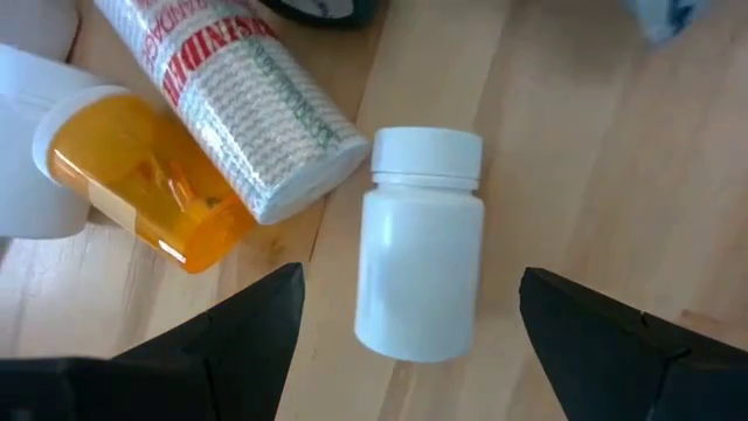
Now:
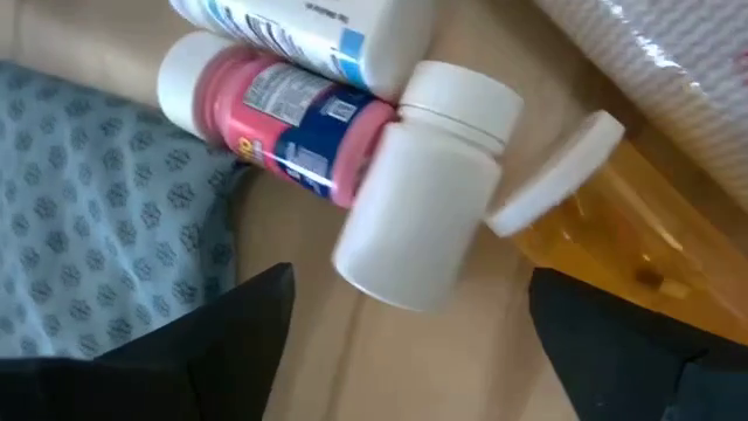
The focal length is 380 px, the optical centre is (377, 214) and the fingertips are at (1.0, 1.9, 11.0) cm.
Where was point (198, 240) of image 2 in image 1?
out of view
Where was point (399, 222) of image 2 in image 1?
out of view
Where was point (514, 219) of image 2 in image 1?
[39, 153]
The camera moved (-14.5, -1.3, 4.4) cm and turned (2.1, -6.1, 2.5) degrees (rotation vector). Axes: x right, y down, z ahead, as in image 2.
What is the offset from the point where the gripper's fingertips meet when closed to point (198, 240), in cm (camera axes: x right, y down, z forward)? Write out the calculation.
Same point in image 1: out of view, so can't triangulate
Depth by eye ≈ 13.5 cm
Right of the camera = (x − centre x) × depth / focal length = (198 − 377) × 13.5 / 380 = -6.4 cm
Down from the camera = (y − centre y) × depth / focal length = (240 − 214) × 13.5 / 380 = 0.9 cm
From the fingertips = (right, down, depth) − fingertips = (-6.4, 0.9, 13.5) − (1.0, 1.9, 11.0) = (-7.4, -1.0, 2.5) cm
Between the fingers? no
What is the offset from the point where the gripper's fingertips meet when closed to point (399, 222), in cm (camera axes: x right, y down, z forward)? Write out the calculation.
Same point in image 1: out of view, so can't triangulate
Depth by eye ≈ 11.0 cm
Right of the camera = (x − centre x) × depth / focal length = (399 − 377) × 11.0 / 380 = 0.6 cm
Down from the camera = (y − centre y) × depth / focal length = (222 − 214) × 11.0 / 380 = 0.2 cm
From the fingertips = (right, down, depth) − fingertips = (0.6, 0.2, 11.0) − (1.0, 1.9, 11.0) = (-0.4, -1.7, 0.0) cm
Between the fingers? maybe
